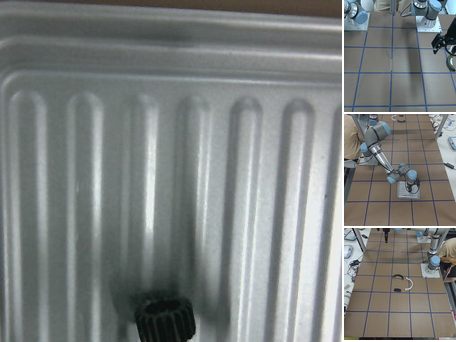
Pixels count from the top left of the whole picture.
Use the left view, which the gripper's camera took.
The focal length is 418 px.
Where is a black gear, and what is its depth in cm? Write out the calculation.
Pixel: (163, 321)
Endpoints: (136, 324), (194, 320)
Span in the image = √((194 − 136)² + (324 − 320)²) = 58 px
Physical span ≈ 2.2 cm
Depth = focal length × physical span ÷ span in the image = 418 × 2.2 ÷ 58 = 15.9 cm
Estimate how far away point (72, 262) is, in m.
0.17
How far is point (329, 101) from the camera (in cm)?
16.5
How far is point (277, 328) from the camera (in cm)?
17.8
